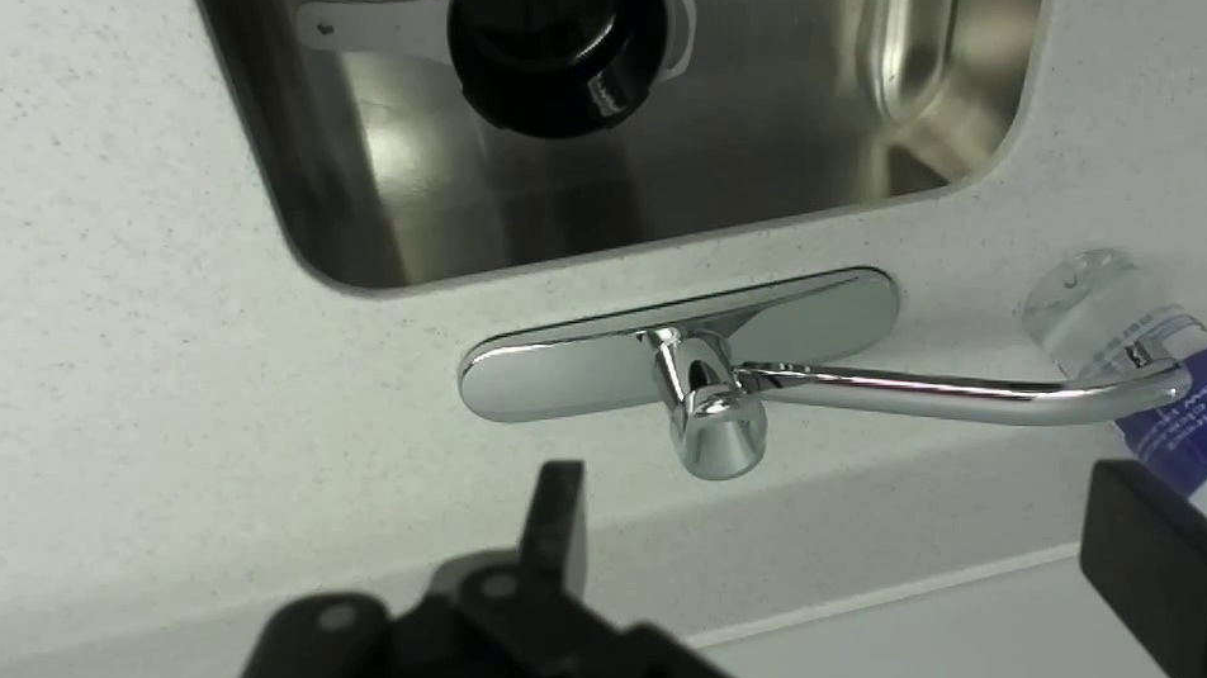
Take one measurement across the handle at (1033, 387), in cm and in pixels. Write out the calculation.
True size ≈ 19.4 cm
Opposite edges: (775, 400), (1189, 380)
Size in pixels = √((1189 − 775)² + (400 − 380)²) = 414 px
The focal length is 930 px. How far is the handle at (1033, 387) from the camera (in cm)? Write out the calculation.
Depth = focal length × true size / size in pixels = 930 × 19.4 / 414 = 43.6 cm
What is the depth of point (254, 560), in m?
0.568
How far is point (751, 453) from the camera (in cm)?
44.3
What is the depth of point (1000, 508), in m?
0.601
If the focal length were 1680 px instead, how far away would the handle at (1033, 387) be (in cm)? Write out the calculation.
Depth = focal length × true size / size in pixels = 1680 × 19.4 / 414 = 78.7 cm
